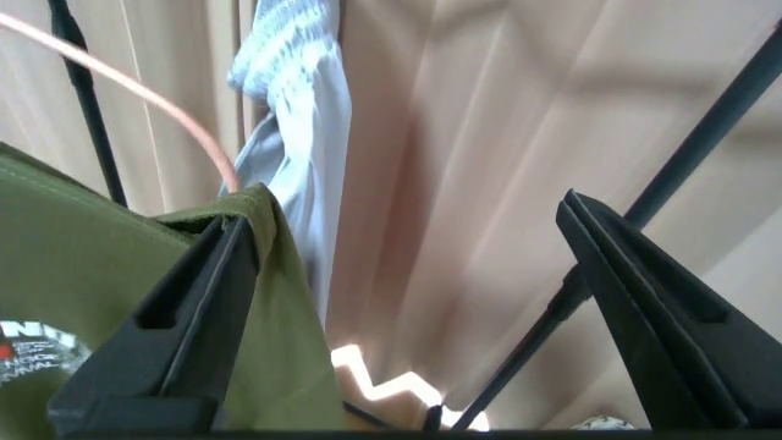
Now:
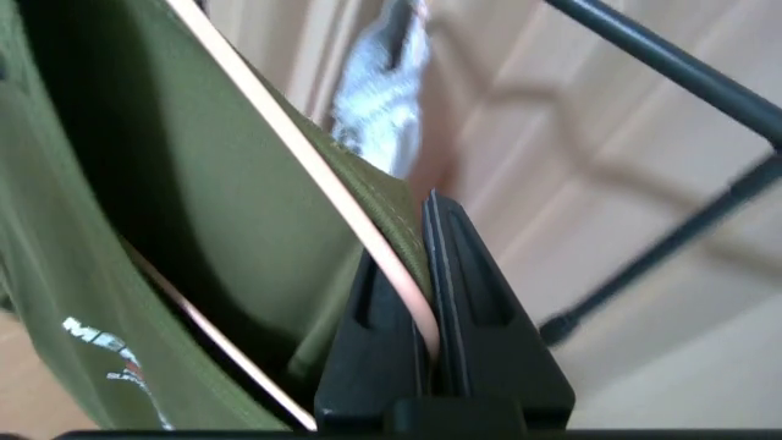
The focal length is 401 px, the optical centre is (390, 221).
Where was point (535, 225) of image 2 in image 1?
[526, 167]
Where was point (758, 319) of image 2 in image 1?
out of view
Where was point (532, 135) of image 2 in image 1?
[494, 62]
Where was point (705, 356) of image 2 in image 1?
[752, 258]
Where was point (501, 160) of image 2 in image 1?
[468, 104]
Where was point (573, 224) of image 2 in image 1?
[569, 153]
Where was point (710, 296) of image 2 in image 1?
[745, 189]
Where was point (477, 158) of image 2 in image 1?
[440, 109]
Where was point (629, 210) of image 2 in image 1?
[629, 117]
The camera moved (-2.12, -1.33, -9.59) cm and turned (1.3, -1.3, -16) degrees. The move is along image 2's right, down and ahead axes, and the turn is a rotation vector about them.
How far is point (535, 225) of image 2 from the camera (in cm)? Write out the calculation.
In image 1: (526, 167)
Lens distortion: small
Without the rotation = (526, 167) rotated by (-1.3, 1.3, 16) degrees = (544, 217)
Shift in x = 544 - 535 = 9 px, too small to triangulate
Depth by eye ≈ 67.4 cm
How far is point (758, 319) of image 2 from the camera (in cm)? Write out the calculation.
In image 1: out of view, so can't triangulate
Depth by eye ≈ 57.2 cm
